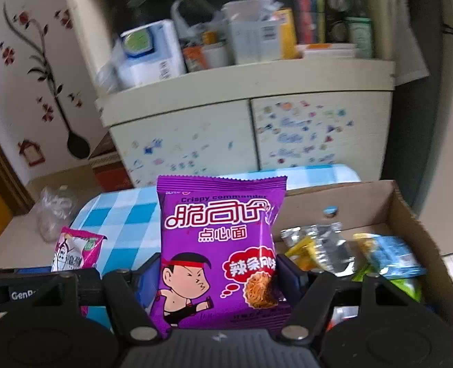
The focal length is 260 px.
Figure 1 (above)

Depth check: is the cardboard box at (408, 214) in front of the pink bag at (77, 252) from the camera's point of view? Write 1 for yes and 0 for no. 0
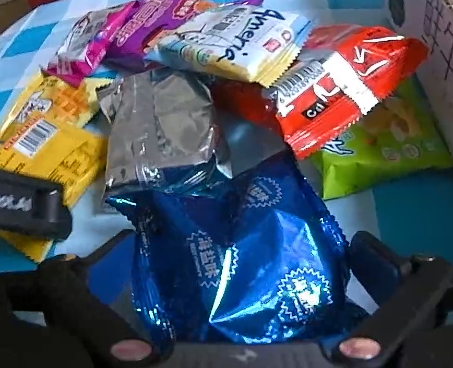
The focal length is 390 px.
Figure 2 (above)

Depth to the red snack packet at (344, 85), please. About 0.165 metres.
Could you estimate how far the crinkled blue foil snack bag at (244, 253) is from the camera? The depth is 0.113 metres.
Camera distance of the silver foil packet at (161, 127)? I'd estimate 0.193 metres.
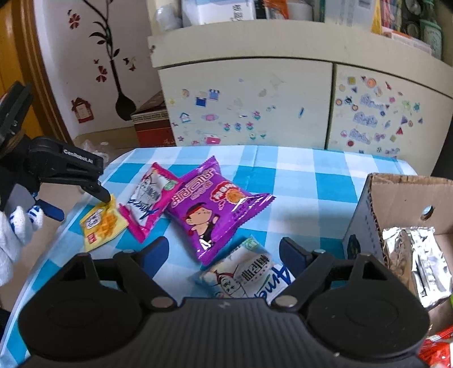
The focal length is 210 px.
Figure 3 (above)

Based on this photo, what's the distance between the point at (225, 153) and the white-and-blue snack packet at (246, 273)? Somewhere around 0.212 metres.
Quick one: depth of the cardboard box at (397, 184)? The cardboard box at (397, 184) sits about 0.129 metres away.
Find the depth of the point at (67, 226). I'd say 0.251 metres.
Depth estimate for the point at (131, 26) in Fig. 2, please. Approximately 0.266 metres.
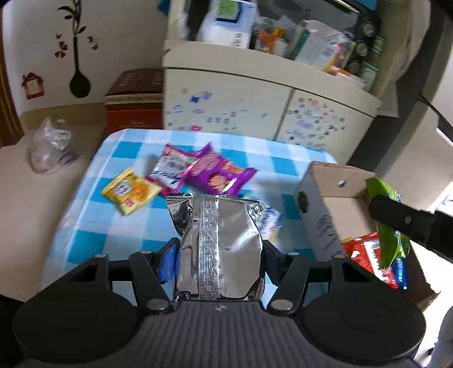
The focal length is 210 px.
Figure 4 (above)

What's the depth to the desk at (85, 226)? It's about 0.266 metres away.
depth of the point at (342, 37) About 0.267 metres.
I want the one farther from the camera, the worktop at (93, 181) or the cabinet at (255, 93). The cabinet is deeper.
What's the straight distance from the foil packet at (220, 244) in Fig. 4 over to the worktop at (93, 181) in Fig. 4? Best guess: 0.309 metres.
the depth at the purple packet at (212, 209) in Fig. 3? Around 0.200 metres.
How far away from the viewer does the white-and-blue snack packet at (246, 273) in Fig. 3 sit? Its depth is about 0.160 metres.
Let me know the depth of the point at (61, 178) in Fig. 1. The depth is 1.104 metres.
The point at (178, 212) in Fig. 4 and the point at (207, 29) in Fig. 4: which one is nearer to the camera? Looks like the point at (178, 212) in Fig. 4.
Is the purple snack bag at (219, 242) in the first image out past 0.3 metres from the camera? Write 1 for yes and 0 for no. 0
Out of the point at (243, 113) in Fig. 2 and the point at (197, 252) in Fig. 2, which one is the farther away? That would be the point at (243, 113) in Fig. 2.
